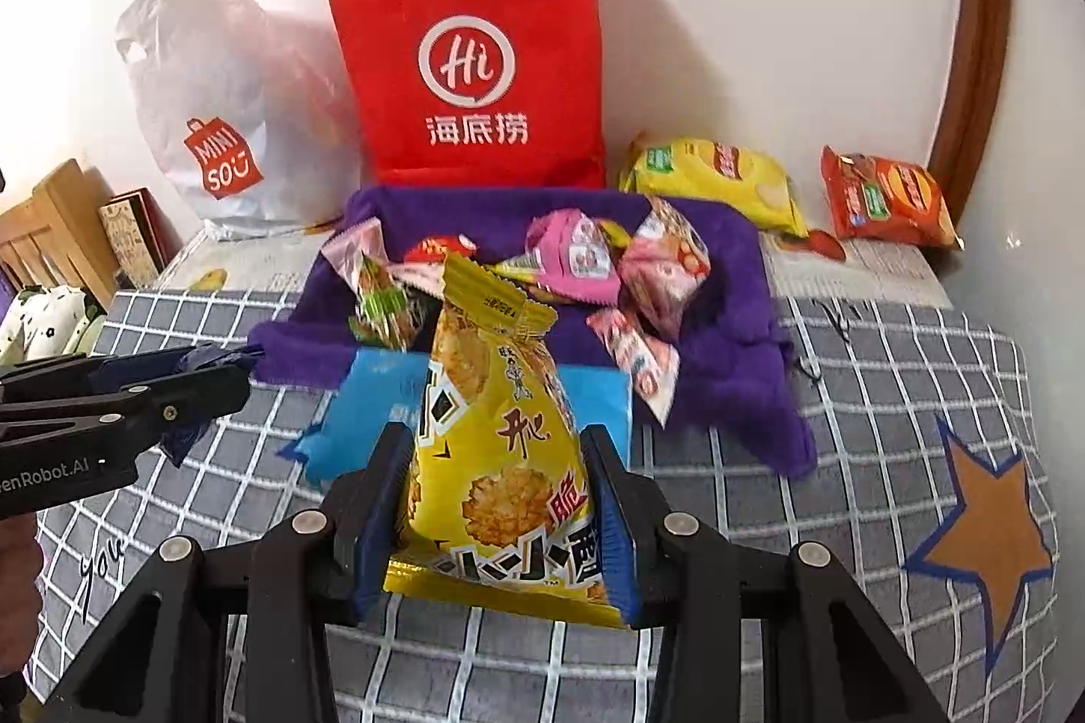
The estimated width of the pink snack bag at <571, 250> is 5.1 cm.
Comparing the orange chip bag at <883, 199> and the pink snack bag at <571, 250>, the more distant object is the orange chip bag.
